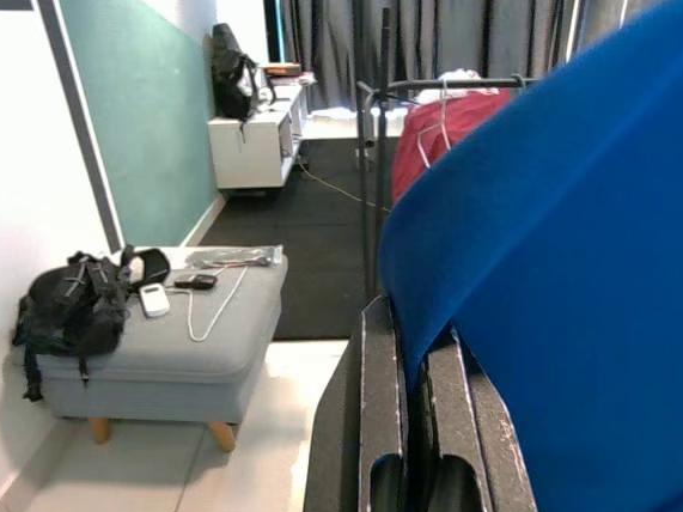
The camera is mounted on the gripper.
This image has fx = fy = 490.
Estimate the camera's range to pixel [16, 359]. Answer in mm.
I'd say 1044 mm.
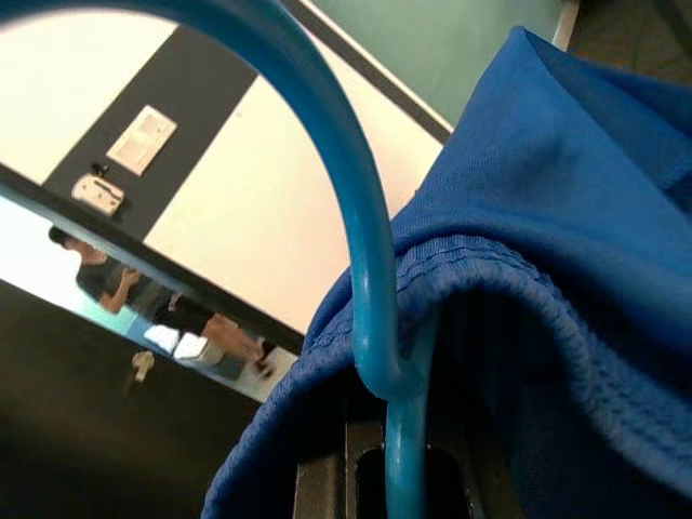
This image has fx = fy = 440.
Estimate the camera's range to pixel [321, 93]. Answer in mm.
I'd say 61 mm.
